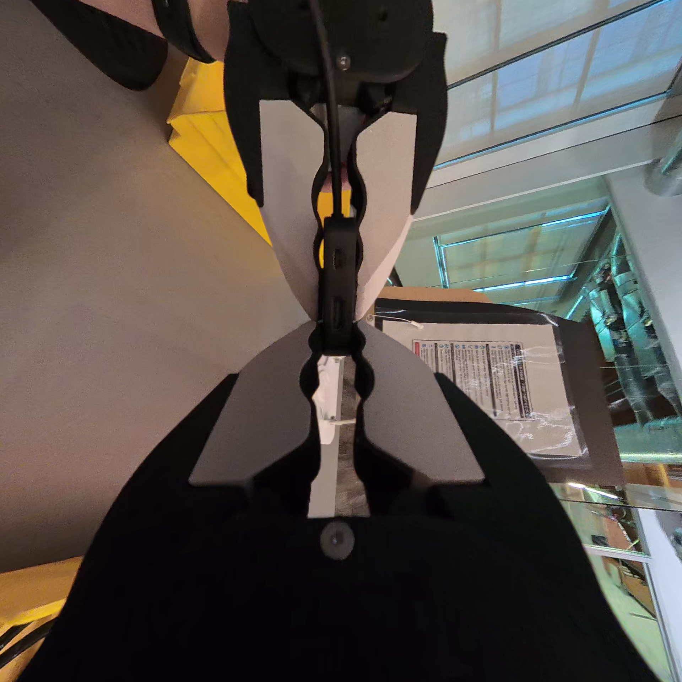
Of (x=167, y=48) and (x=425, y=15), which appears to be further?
(x=167, y=48)

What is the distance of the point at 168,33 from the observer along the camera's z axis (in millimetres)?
191

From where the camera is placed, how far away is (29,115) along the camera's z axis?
0.218 m

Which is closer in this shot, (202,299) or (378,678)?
(378,678)

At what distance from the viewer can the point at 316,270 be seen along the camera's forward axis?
127mm

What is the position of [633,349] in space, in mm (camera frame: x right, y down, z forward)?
(3445, 98, 3365)

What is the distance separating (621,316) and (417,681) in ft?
15.823

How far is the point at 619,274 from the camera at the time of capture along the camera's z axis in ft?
10.419

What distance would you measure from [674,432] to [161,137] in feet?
14.600

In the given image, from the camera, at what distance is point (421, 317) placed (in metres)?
0.508

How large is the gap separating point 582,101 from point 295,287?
3862 mm

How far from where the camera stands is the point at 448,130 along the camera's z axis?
9.309ft

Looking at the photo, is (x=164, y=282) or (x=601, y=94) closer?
(x=164, y=282)

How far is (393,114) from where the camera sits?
12.2 centimetres

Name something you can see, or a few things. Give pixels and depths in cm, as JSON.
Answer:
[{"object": "switch", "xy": [337, 280], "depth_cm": 11.8}, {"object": "framed sign board", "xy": [498, 387], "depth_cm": 45.3}, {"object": "white stand", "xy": [328, 398], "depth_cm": 61.2}]

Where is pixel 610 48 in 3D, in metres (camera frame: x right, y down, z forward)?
(2.077, -2.257, 2.208)

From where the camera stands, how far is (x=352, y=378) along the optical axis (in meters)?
2.265

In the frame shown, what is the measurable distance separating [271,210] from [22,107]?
0.257 meters
